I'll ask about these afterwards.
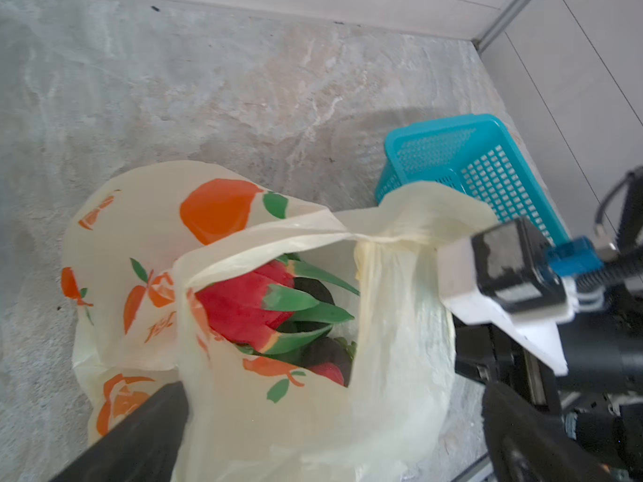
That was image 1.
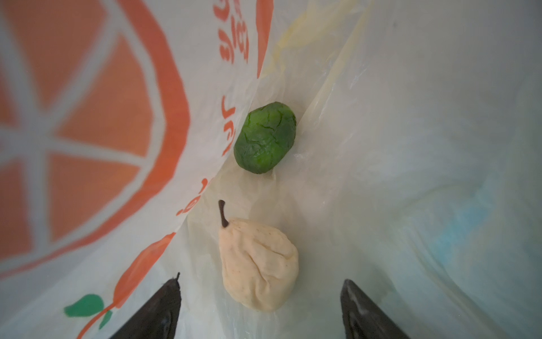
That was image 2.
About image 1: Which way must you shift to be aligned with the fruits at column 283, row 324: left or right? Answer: Left.
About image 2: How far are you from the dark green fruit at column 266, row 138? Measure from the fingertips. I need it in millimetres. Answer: 137 millimeters.
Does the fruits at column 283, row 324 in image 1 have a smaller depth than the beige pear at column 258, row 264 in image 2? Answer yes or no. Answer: No.
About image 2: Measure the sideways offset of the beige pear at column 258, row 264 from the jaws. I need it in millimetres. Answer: Left: 8 millimeters.
